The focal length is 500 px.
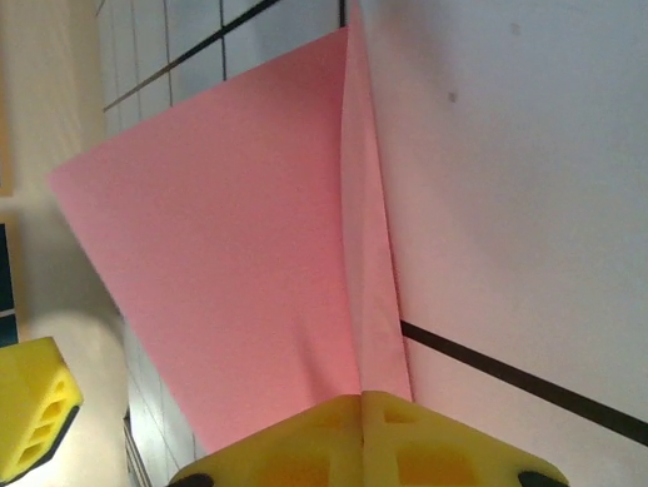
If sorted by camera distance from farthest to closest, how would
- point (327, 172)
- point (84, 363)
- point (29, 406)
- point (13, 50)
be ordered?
1. point (84, 363)
2. point (13, 50)
3. point (29, 406)
4. point (327, 172)

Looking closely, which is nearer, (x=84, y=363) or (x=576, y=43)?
(x=576, y=43)

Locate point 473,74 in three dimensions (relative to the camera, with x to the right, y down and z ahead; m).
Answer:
(0.031, -0.035, 0.099)

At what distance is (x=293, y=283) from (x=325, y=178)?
0.030 metres

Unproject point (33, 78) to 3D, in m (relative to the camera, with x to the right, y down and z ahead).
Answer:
(-0.342, -0.194, 0.593)

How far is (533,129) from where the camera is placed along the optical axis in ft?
0.290

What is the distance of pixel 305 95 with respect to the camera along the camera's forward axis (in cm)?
13.0

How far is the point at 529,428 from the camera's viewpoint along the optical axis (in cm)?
9.6

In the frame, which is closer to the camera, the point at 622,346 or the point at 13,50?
the point at 622,346

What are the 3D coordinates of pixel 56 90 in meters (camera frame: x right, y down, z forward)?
(-0.321, -0.184, 0.606)

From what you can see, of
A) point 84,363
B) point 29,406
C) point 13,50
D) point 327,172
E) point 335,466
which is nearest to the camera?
point 335,466

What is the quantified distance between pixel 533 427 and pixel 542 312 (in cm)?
2.4

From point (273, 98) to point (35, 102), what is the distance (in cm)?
58.6

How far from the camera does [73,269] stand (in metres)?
0.641

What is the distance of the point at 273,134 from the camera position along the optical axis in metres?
0.130

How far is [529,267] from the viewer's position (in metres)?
0.092

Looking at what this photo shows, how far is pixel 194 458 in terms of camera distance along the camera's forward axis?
35.7 centimetres

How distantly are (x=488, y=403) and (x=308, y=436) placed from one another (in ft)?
0.162

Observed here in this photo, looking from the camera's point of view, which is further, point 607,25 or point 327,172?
point 327,172

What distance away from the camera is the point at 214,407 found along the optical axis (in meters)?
0.134

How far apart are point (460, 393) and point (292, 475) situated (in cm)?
5.4

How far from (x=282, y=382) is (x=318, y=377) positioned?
1.0 cm

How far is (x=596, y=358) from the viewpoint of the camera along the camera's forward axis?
0.270 feet
